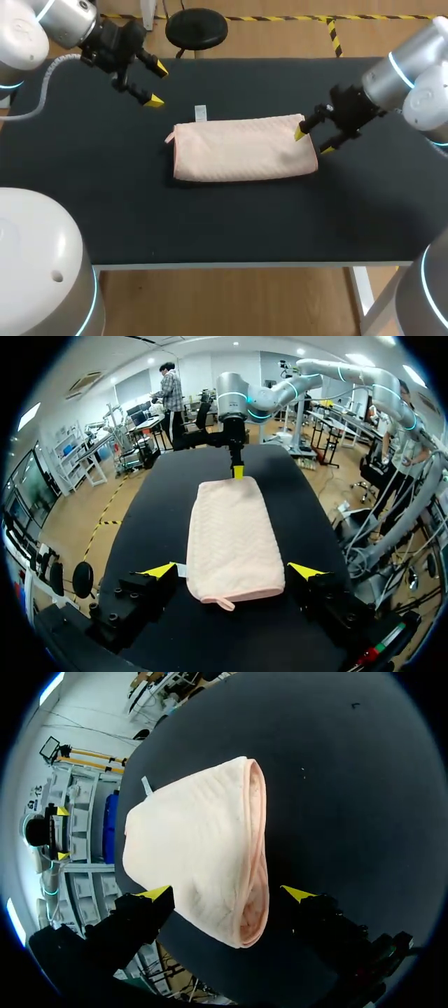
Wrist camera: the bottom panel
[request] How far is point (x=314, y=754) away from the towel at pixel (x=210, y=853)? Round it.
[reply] 6 inches
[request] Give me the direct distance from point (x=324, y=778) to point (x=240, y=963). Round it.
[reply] 10 inches
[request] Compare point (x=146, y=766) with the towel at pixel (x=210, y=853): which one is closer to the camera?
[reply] the towel at pixel (x=210, y=853)
